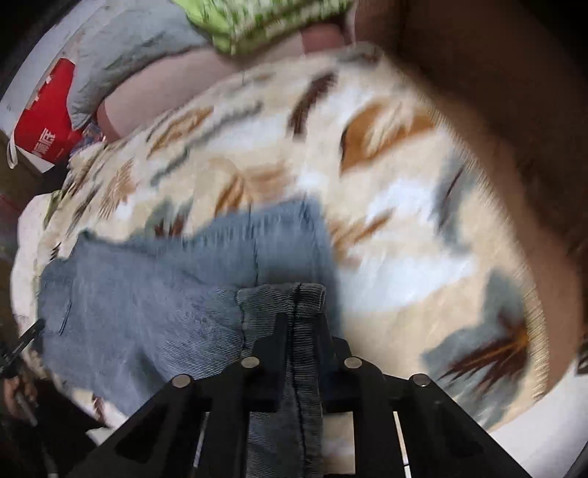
At what distance from the camera does the point at column 177, row 217 appear?
(a) 128 mm
(b) 238 mm
b
So how far is the point at column 271, row 183 from the point at column 341, row 404?
(a) 109 mm
(b) 376 mm
(c) 202 mm
c
Distance of the point at column 296, row 106 from the lens?
(a) 280 mm
(b) 435 mm
a
Camera distance of the point at column 414, row 135?
(a) 415 mm
(b) 199 mm
(c) 599 mm
(d) 287 mm
b
What distance separates the point at column 271, row 183 from the camera?
(a) 218 mm
(b) 99 mm
a
